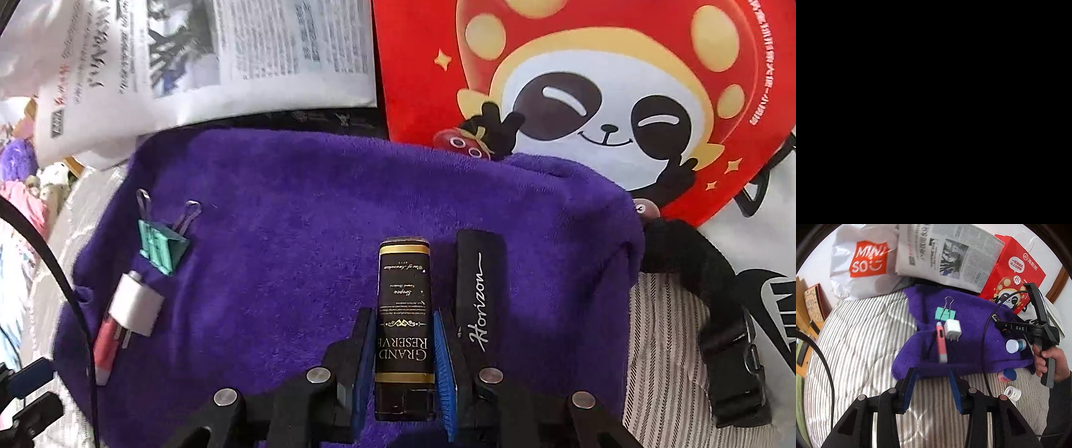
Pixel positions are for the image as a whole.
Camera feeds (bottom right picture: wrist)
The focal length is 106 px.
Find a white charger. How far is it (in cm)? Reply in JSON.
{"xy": [952, 329], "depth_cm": 18.4}
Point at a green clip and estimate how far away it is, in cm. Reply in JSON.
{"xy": [945, 314], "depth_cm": 21.8}
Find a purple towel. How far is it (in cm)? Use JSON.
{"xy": [977, 320], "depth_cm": 25.7}
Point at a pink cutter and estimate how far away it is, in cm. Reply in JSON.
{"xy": [942, 343], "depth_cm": 17.5}
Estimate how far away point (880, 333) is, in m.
0.183
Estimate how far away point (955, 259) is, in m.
0.193
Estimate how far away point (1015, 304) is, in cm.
29.1
